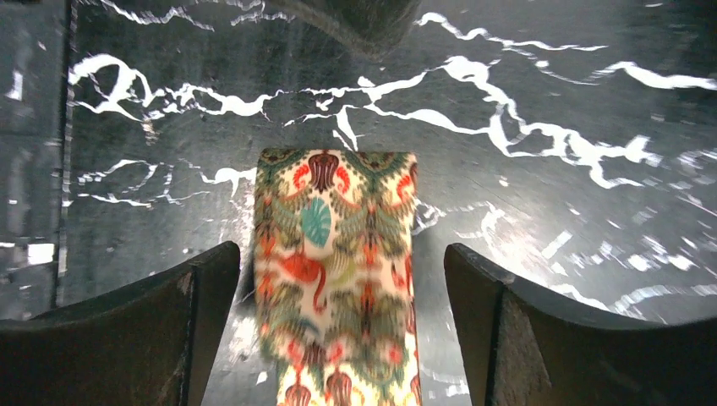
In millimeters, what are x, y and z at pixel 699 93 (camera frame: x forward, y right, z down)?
(183, 172, -57)

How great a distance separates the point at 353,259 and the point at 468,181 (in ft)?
0.26

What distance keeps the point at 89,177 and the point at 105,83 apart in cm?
4.4

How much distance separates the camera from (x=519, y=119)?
179 mm

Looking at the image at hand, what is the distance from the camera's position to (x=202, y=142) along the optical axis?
0.17m

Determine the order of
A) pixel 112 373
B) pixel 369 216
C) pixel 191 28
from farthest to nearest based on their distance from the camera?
pixel 191 28 > pixel 369 216 > pixel 112 373

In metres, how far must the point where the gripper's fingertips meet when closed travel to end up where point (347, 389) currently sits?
0.07

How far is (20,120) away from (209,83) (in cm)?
8.9

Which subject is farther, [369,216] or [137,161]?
[137,161]

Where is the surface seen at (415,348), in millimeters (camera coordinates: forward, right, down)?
(177, 27, 69)

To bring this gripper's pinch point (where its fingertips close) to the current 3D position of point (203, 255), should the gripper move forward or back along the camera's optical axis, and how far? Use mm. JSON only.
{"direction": "back", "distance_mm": 22}

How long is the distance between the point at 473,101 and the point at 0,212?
0.23m

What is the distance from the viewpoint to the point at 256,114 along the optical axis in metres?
0.17

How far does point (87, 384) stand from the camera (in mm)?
65

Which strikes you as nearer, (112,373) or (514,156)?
(112,373)

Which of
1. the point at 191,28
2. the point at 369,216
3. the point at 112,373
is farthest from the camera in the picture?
the point at 191,28

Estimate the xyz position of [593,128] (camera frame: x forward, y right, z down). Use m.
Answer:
(0.181, 0.117, -0.039)

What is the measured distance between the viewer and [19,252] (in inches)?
6.70

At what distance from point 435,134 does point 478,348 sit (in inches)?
4.05

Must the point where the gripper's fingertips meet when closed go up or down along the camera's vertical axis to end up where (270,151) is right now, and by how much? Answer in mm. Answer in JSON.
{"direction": "up", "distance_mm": 39}

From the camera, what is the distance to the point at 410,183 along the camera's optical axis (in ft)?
0.46

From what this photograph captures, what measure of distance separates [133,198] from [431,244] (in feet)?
0.47

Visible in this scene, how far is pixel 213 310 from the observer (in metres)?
0.12

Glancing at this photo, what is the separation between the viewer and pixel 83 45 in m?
0.17

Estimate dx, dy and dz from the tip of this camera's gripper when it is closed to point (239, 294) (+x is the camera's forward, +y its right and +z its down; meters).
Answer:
(0.026, -0.049, 0.025)

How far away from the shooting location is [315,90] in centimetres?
17.4
